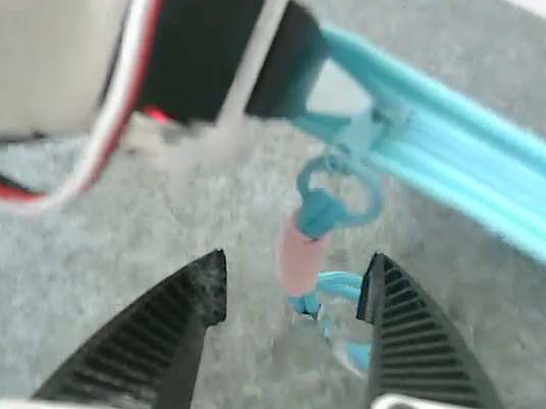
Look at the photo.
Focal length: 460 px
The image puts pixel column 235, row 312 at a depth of 26.3 centimeters.
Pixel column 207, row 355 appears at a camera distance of 24.7 centimeters.
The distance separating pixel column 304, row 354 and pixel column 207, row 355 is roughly 5.1 centimeters.
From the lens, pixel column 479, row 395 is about 8.4 centimeters away.
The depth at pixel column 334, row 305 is 26.9 centimeters.
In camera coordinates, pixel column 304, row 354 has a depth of 25.1 centimeters.
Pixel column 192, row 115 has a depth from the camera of 8.4 centimeters.
